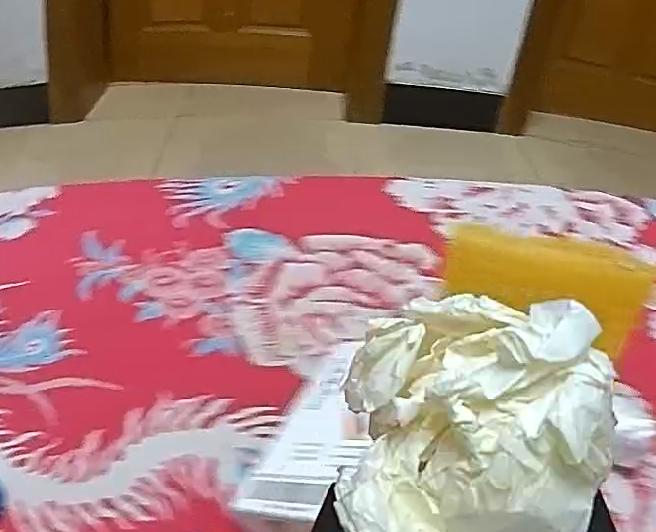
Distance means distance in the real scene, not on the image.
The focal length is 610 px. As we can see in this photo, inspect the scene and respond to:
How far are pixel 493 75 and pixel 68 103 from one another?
1.25m

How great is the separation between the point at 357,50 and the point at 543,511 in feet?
5.46

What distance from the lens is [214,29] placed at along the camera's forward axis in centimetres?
178.6

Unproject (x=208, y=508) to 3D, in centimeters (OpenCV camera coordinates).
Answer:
(-4.8, 8.7, 21.1)

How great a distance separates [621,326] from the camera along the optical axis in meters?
0.22

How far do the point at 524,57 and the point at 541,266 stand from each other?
5.250ft

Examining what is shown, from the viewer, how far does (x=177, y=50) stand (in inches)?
72.03

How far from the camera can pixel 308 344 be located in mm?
280

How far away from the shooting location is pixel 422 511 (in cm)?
8.8

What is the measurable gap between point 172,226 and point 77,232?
0.194 feet

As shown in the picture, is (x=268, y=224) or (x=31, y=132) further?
(x=31, y=132)

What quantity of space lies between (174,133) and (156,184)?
1.33 metres

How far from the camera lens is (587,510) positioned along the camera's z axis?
0.261 feet

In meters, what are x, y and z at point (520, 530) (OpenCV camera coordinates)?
(0.027, 0.038, 0.079)

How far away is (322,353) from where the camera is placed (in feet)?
0.90

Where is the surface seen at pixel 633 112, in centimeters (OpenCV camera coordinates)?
(105.3, -58.2, 192.9)

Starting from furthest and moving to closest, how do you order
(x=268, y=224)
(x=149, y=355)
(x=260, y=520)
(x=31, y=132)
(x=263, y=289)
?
(x=31, y=132) → (x=268, y=224) → (x=263, y=289) → (x=149, y=355) → (x=260, y=520)

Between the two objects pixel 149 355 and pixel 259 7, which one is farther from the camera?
pixel 259 7

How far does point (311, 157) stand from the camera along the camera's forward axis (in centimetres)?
155.5

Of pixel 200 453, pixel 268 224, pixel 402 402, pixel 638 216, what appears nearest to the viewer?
pixel 402 402

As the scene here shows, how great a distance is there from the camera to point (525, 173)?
5.210 ft

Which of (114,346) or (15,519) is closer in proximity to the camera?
(15,519)

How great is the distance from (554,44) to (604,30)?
0.589 feet
